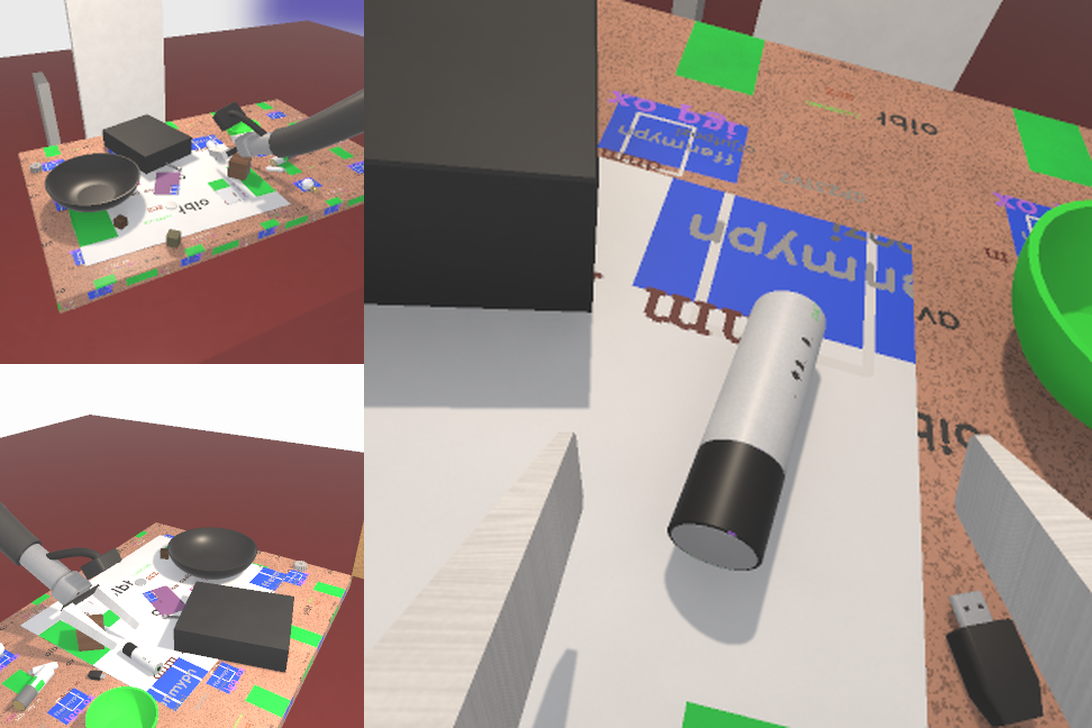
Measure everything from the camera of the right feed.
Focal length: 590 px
What's the depth of the plug at (994,662) in this frame? Roughly is fine.

126 mm.

distance from camera to the battery at (749,436)? Roughly is fine.

129 mm.

Depth-wise, the surface at (427,425) or the surface at (734,236): which comes first?

The surface at (427,425).

Who is nearer to the camera, the box at (408,152) or the surface at (923,129)?

The box at (408,152).

Between the surface at (731,604) and the surface at (451,19), which is further from where the shot was taken?

The surface at (451,19).

Say how far the surface at (731,604) is from the box at (408,152). Roughly is fine.

118 mm.

Distance of the surface at (550,359) from the lens? Roughly is fine.

154 mm.

What is the depth value of the surface at (853,48)? Roughly is fine.

1522 mm.

